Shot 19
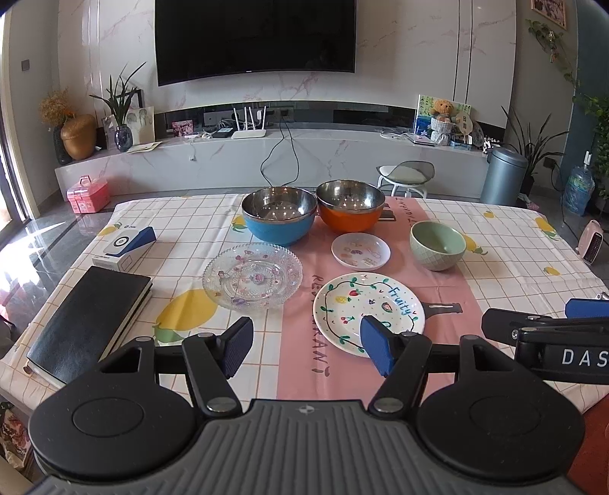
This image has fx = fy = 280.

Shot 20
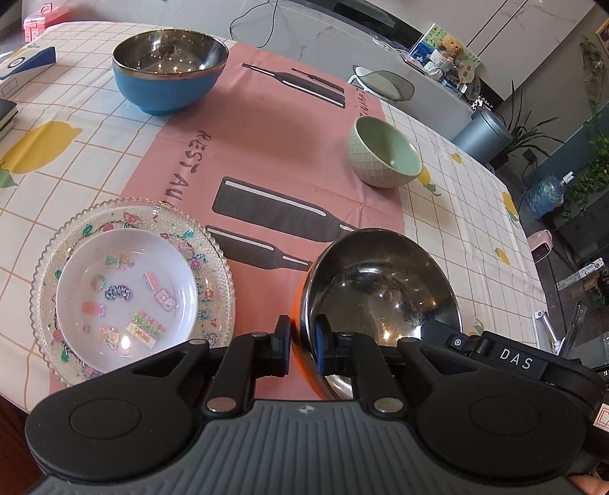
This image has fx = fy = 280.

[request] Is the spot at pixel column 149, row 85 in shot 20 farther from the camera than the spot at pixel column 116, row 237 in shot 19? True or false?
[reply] false
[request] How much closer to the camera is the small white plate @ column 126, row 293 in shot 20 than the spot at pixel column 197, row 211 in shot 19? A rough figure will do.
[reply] 43 centimeters
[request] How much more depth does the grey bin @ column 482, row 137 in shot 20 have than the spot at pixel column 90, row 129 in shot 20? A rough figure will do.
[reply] approx. 101 centimeters
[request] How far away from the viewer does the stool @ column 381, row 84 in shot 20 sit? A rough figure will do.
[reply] approx. 104 centimeters
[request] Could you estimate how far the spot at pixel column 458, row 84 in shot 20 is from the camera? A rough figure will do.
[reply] approx. 127 centimeters
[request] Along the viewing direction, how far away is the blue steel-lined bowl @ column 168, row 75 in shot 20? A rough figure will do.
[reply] approx. 19 centimeters
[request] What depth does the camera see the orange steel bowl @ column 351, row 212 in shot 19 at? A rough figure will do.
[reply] approx. 45 centimeters
